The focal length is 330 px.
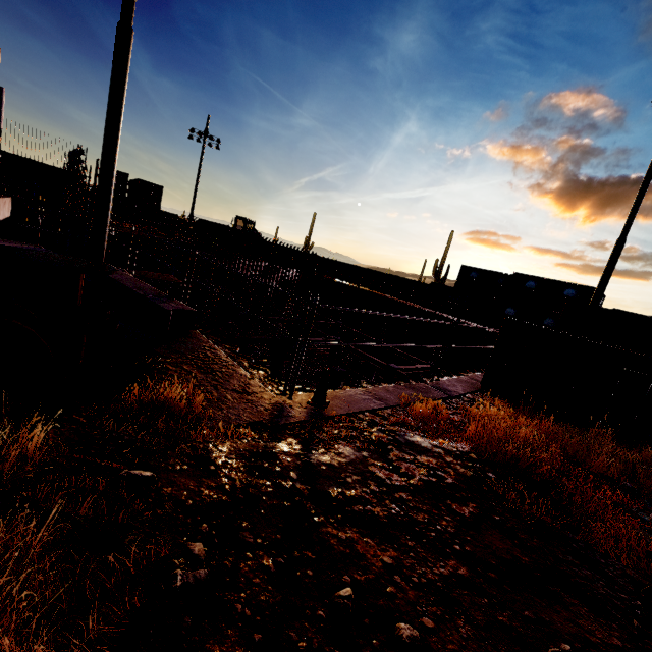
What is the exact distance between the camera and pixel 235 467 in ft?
8.70

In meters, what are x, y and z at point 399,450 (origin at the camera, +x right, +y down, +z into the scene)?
(0.83, 1.40, 3.66)

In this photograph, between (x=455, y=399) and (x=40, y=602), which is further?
(x=455, y=399)

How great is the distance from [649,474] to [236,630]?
20.7 ft

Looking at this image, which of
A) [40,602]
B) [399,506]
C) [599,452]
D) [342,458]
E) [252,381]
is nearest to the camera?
[40,602]

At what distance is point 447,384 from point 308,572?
5602 mm

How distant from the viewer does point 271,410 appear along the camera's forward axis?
380 cm

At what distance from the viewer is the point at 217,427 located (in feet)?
10.4

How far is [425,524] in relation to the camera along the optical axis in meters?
2.65

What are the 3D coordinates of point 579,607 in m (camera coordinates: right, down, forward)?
(1.75, 1.95, 2.26)

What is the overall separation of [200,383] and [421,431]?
9.55 ft

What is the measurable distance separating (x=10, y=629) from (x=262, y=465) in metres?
1.64

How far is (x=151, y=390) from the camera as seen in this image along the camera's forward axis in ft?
11.5

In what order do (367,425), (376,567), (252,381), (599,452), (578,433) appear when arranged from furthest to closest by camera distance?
1. (578,433)
2. (599,452)
3. (252,381)
4. (367,425)
5. (376,567)

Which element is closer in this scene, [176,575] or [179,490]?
[176,575]

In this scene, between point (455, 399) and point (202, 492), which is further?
point (455, 399)

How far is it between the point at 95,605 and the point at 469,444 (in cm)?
389

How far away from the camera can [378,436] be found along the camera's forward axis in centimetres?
390

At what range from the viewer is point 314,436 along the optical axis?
3.55m

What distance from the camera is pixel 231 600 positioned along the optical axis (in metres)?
1.71

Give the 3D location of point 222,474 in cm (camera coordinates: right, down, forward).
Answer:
(-80, 114, 252)

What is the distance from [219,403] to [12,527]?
201 centimetres

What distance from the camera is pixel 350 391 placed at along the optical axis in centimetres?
504
